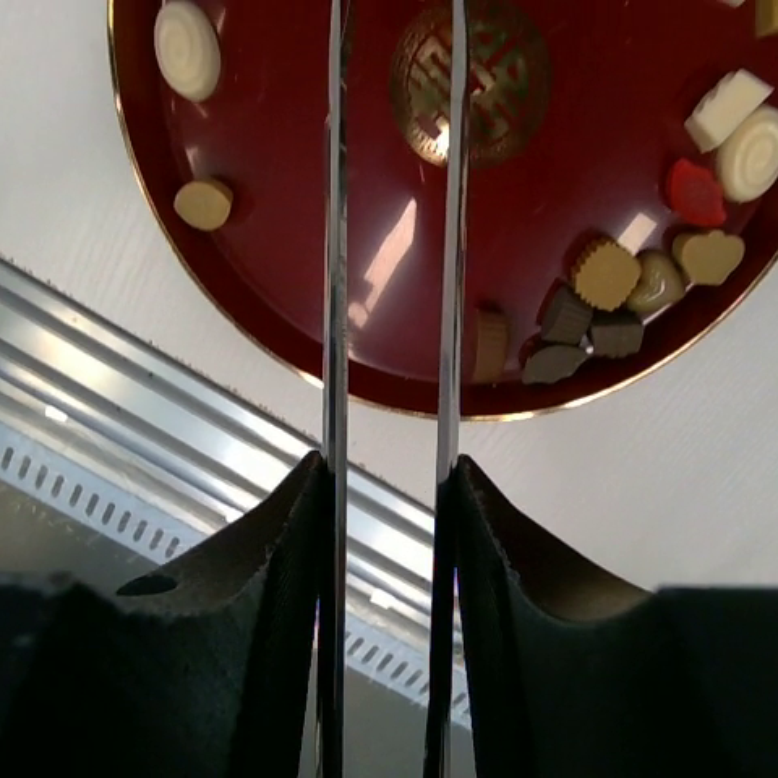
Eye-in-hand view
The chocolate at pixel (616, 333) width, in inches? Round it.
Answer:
It's about 1 inch across.
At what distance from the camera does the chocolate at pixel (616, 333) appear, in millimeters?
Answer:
Roughly 292 millimeters.
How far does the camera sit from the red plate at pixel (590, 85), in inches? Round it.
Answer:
It's roughly 11 inches from the lens.
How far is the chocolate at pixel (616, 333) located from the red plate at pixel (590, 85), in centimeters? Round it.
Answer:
They're about 11 centimeters apart.
